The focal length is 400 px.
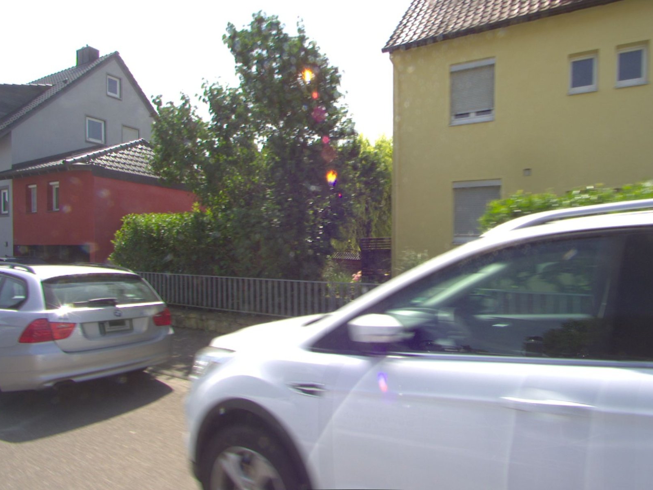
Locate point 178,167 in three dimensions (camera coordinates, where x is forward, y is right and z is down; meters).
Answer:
(8.05, -2.87, -1.45)

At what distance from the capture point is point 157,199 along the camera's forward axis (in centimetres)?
1808

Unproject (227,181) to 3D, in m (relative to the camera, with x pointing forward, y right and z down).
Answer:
(9.97, -2.39, -1.50)

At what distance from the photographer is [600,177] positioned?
792 centimetres

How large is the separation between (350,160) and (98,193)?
11879 millimetres

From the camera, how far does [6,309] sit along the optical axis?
13.6 ft

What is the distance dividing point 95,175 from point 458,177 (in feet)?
44.0

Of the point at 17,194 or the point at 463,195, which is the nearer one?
the point at 463,195

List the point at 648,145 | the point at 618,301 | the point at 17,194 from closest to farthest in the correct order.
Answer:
the point at 618,301, the point at 648,145, the point at 17,194

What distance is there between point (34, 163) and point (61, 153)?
1342mm

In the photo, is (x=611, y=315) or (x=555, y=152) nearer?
(x=611, y=315)

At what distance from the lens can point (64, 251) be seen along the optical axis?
67.4 ft

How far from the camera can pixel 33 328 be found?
155 inches

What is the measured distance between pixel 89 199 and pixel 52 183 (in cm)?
288

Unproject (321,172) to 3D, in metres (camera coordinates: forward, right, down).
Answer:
(6.92, -0.07, -1.20)

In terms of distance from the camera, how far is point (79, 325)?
4.19 m

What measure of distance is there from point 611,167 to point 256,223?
7168 mm

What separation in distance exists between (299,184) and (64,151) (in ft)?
60.4

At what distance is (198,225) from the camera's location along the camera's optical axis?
8.35 metres

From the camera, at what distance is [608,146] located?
787 centimetres

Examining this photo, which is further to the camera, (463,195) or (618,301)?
(463,195)

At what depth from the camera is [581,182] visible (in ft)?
26.5

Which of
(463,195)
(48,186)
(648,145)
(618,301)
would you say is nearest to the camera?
(618,301)
